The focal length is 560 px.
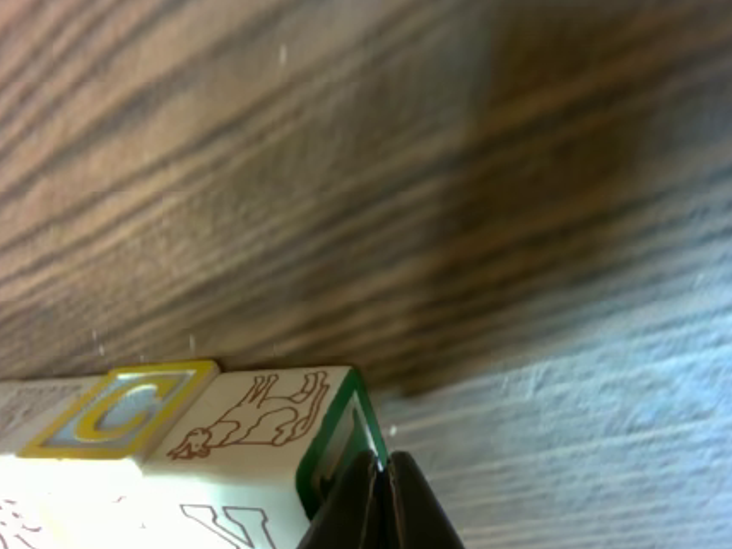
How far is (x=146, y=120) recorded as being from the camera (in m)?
0.10

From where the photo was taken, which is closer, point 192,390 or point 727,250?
point 727,250

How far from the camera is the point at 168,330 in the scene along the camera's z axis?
0.12m

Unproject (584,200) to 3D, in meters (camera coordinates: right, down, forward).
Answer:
(0.032, -0.011, 0.080)

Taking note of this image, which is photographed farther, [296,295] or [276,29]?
[296,295]

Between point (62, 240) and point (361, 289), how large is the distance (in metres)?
0.07

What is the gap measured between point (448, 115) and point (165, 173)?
0.05 m

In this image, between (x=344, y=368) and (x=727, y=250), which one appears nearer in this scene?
(x=727, y=250)

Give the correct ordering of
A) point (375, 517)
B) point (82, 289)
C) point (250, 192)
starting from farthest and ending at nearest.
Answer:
point (82, 289) > point (250, 192) > point (375, 517)

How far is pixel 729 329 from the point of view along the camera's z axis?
0.269 feet

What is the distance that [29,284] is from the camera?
0.12 meters

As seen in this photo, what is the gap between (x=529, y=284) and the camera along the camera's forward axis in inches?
3.49

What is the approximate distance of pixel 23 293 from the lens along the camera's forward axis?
125 millimetres

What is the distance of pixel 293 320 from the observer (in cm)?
10.6

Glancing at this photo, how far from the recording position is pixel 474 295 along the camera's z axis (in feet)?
0.30

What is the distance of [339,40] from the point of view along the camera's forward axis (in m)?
0.08

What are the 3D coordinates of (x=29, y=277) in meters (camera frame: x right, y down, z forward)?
(-0.074, 0.001, 0.122)

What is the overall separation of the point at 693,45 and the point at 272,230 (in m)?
0.07

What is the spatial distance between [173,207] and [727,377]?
0.322 ft

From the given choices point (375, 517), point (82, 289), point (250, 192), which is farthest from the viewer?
point (82, 289)

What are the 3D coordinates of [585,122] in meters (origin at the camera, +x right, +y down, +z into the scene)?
(0.030, -0.021, 0.076)

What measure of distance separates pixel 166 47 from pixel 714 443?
11.1 cm
